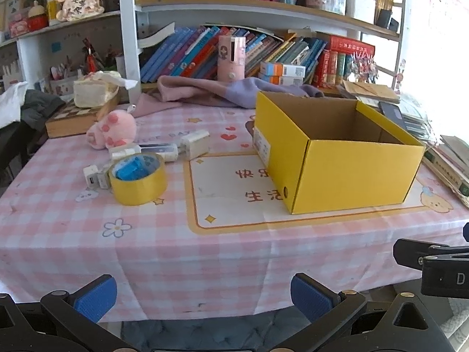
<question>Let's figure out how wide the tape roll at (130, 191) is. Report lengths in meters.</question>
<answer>The tape roll at (130, 191): about 0.082 m.</answer>
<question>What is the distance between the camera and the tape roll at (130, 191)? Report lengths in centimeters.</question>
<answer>The tape roll at (130, 191) sits about 36.9 cm away.</answer>
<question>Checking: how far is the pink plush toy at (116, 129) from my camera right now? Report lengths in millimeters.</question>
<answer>Around 485 mm.</answer>
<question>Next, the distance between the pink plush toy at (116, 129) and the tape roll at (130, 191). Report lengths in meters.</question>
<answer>0.187 m or so.</answer>
